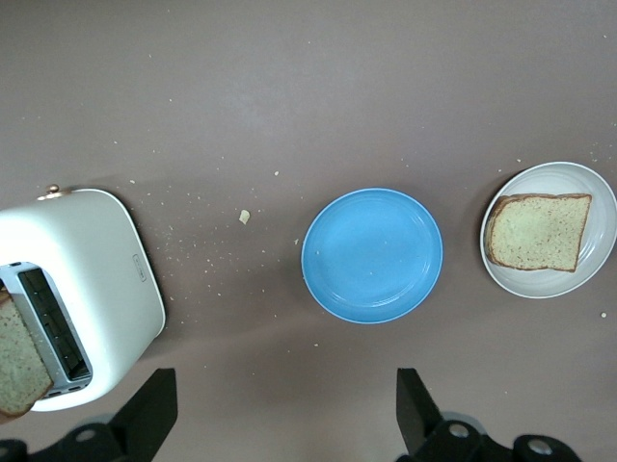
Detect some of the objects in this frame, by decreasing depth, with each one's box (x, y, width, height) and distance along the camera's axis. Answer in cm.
blue plate: [302, 189, 141, 134], 53.9 cm
white plate: [480, 162, 137, 136], 53.2 cm
bread slice: [485, 193, 107, 79], 52.9 cm
white toaster: [0, 187, 165, 224], 37.5 cm
bread slice: [0, 288, 53, 129], 36.8 cm

